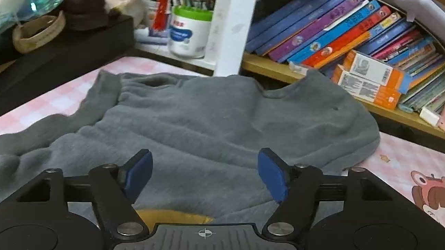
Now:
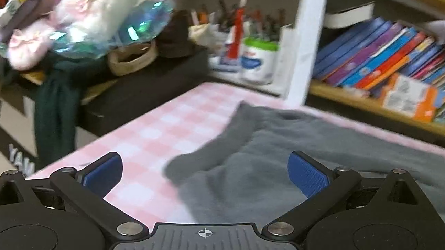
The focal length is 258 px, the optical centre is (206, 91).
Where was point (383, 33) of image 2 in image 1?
[339, 4]
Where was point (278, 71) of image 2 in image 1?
[211, 44]
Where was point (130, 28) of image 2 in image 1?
[32, 0]
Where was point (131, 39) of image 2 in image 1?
[32, 12]
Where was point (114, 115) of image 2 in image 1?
[4, 100]
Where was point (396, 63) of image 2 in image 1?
[353, 39]
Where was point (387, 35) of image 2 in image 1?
[343, 7]
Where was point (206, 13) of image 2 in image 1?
out of view
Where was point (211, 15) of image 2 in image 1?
out of view
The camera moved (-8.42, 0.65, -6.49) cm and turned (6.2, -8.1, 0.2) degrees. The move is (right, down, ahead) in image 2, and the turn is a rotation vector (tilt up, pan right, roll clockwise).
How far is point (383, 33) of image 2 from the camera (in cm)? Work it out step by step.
In image 1: (339, 4)
Lens distortion: too large to triangulate
Depth by eye ≈ 47.7 cm
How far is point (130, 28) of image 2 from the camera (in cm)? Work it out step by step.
In image 1: (32, 0)
Lens distortion: too large to triangulate
Depth by eye ≈ 40.3 cm
